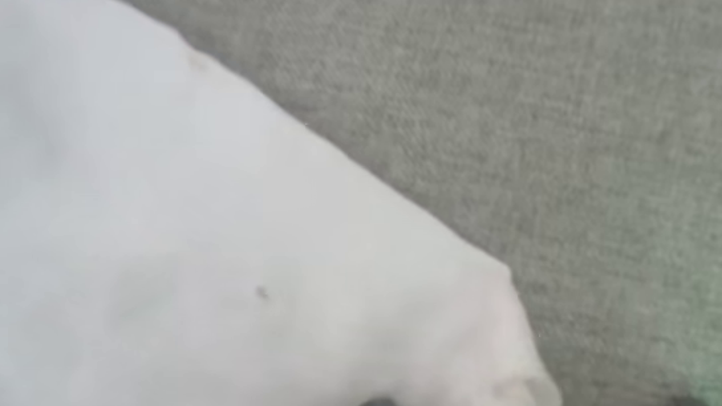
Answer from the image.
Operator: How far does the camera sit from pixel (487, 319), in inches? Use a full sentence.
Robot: Along the camera's viewing axis, pixel (487, 319) is 3.7 in out.
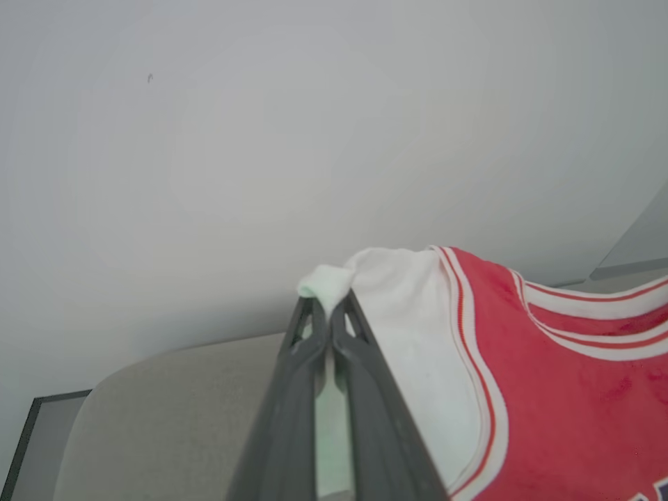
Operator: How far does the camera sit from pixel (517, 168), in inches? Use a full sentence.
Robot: Along the camera's viewing axis, pixel (517, 168) is 18.7 in out.
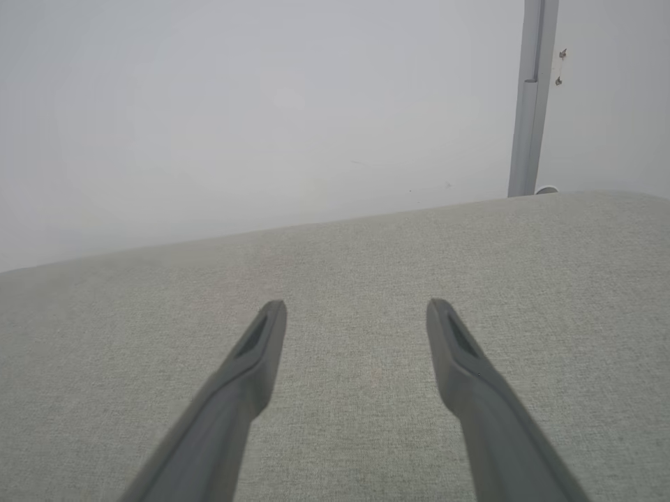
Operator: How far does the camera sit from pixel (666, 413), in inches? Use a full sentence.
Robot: Along the camera's viewing axis, pixel (666, 413) is 7.2 in out.
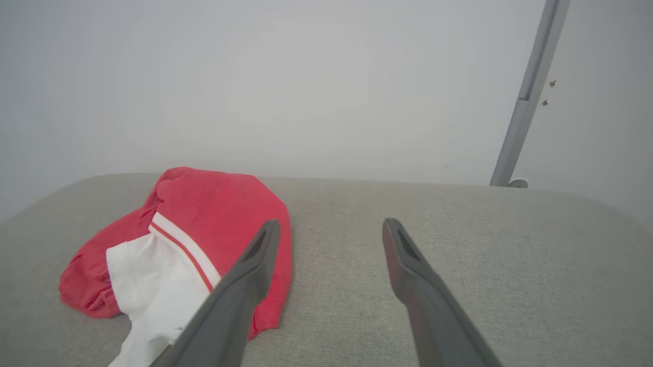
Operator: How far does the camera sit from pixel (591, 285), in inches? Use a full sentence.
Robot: Along the camera's viewing axis, pixel (591, 285) is 9.4 in out.
